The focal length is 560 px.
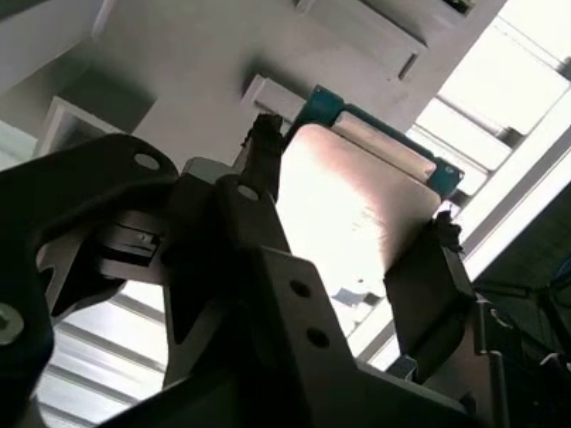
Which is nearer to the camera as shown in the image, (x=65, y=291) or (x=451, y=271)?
(x=65, y=291)

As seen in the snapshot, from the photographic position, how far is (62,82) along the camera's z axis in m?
0.26

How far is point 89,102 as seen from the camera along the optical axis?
237mm

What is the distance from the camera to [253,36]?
0.812ft

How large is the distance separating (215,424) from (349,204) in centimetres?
8.5

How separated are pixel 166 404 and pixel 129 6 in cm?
21.5

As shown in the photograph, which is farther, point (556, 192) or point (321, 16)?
point (556, 192)

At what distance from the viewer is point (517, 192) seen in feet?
0.94

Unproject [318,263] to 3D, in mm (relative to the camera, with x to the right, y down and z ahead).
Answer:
(9, 13, 151)

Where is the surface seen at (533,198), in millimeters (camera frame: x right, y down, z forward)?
(129, -8, 288)

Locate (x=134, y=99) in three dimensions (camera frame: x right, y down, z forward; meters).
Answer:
(-0.069, -0.052, 0.261)

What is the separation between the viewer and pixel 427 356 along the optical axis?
0.412ft

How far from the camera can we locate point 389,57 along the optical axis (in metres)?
0.24

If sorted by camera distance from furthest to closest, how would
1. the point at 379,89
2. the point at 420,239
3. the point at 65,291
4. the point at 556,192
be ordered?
the point at 556,192 > the point at 379,89 > the point at 420,239 > the point at 65,291

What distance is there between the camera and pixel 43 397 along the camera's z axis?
383 mm

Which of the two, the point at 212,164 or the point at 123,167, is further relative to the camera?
the point at 212,164

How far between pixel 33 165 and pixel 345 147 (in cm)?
7.0

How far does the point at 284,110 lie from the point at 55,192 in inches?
6.83

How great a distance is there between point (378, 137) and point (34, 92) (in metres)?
0.20

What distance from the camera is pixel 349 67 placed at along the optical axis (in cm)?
25.1

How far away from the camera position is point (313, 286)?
0.287ft

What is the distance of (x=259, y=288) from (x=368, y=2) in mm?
188

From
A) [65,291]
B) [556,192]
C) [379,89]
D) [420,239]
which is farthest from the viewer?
[556,192]
